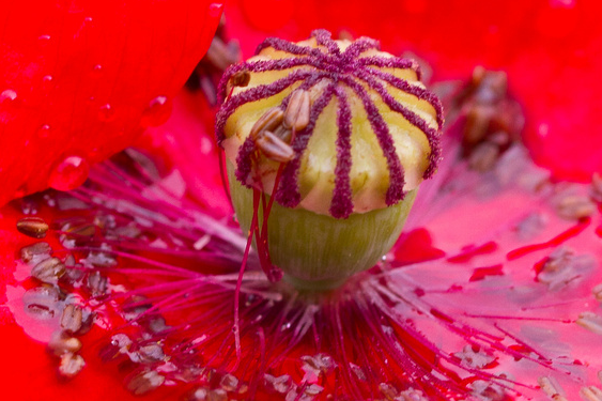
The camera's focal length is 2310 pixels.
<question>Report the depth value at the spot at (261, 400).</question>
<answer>Approx. 9.5 cm</answer>
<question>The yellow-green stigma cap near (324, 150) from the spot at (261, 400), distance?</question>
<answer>Approx. 1.1 cm</answer>
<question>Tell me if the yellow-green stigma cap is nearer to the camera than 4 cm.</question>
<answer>Nope</answer>
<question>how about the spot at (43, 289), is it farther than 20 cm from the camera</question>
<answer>Nope</answer>
